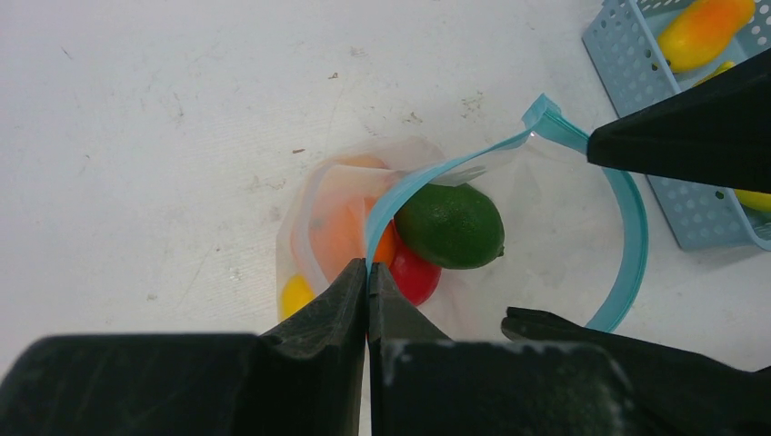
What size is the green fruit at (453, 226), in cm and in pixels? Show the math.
True size ~ 7.5 cm
Edge pixels: (395, 226), (503, 226)
Apparent size = 503 - 395 = 108 px
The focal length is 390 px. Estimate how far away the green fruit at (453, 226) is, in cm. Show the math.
Depth = focal length * true size / apparent size = 390 * 7.5 / 108 = 27.1 cm
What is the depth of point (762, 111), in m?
0.117
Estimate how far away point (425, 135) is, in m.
0.414
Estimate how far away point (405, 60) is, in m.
0.430
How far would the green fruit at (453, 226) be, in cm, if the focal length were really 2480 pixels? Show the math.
Depth = focal length * true size / apparent size = 2480 * 7.5 / 108 = 172.2 cm
